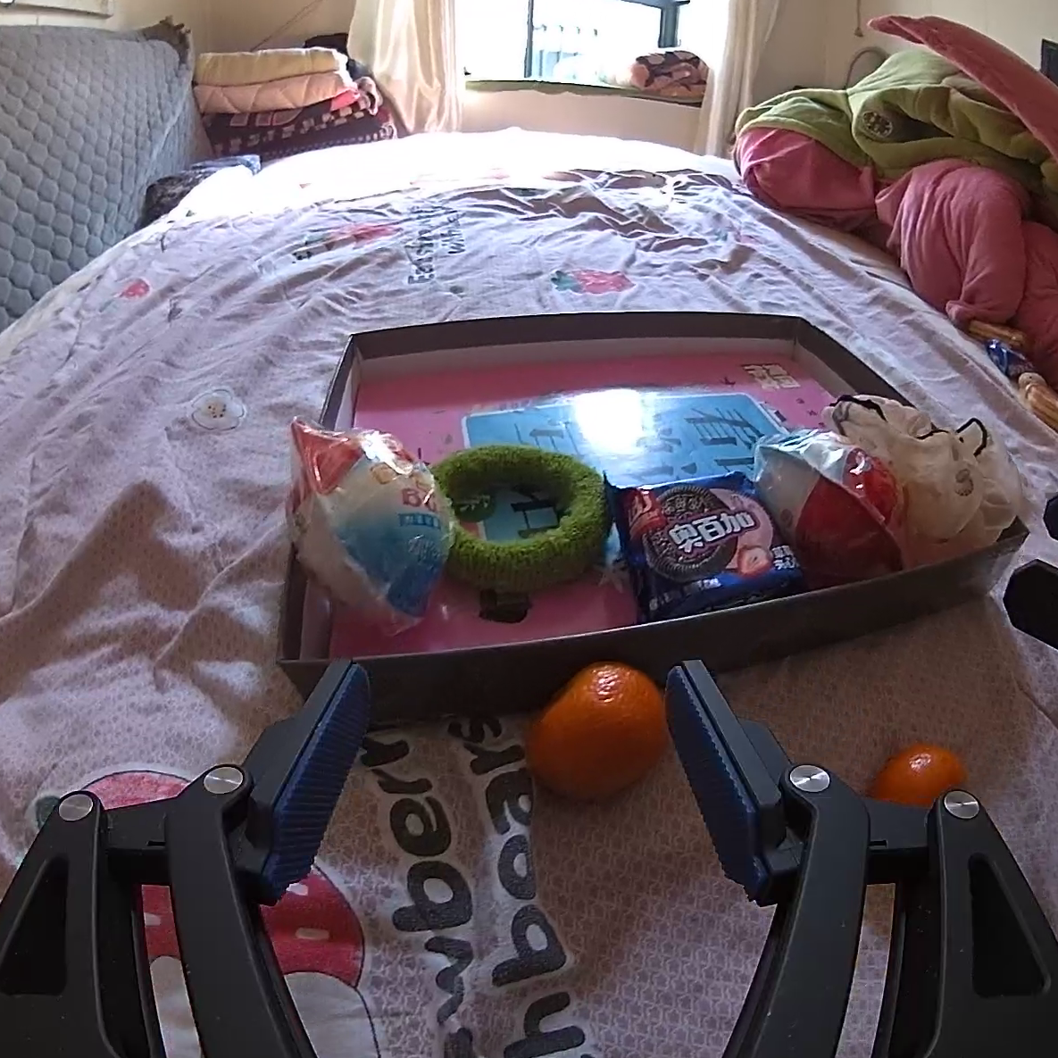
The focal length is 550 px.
| dark cookie packet in view | yes |
| bigger orange pixel | (x=596, y=730) |
| crumpled white plastic bag pixel | (x=932, y=470) |
| smaller orange visible | yes |
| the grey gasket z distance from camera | not in view |
